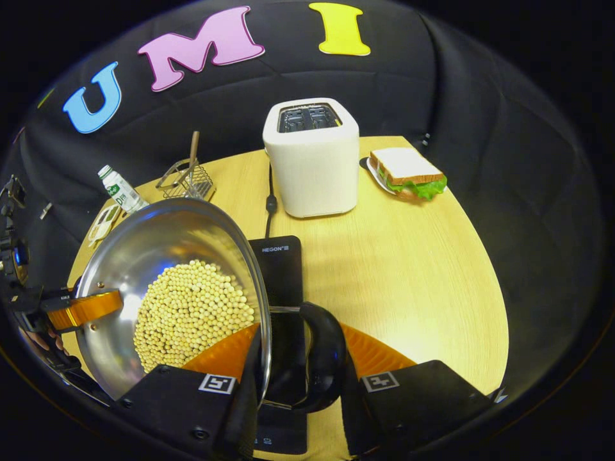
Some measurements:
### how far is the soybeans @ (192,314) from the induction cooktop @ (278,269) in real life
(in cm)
Close to 11.7 centimeters.

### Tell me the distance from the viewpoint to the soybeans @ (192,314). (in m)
Around 0.174 meters.

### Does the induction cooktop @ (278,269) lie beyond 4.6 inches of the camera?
Yes.

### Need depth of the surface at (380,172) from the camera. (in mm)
Estimated at 358 millimeters.

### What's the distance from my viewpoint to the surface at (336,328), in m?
The depth is 0.115 meters.

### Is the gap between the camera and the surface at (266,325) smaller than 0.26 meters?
Yes.

